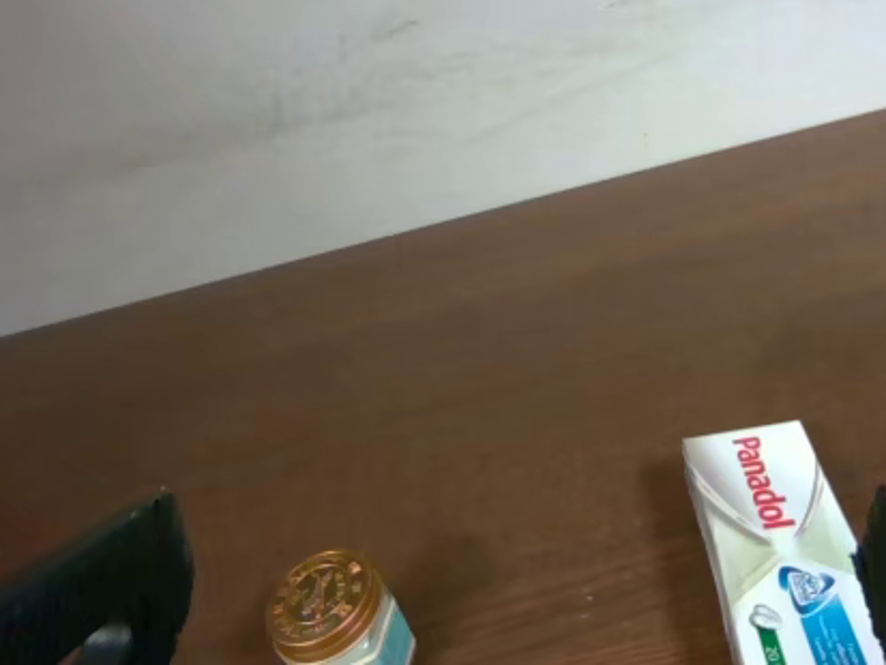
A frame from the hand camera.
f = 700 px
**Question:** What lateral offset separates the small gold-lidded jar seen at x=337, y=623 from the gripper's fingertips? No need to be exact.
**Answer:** Left 6 centimetres.

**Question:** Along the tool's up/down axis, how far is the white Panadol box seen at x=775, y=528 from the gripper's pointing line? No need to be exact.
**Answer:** Down 12 centimetres.

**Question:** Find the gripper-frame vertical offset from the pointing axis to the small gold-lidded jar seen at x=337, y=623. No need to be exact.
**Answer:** Down 13 centimetres.

